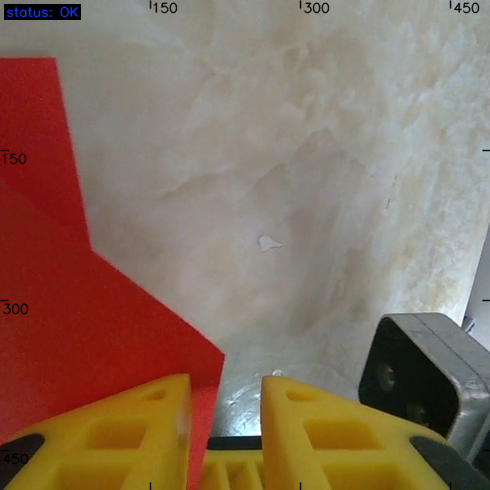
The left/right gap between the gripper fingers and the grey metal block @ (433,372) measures 61 mm to the right.
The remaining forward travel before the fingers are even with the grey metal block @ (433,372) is 21 mm.
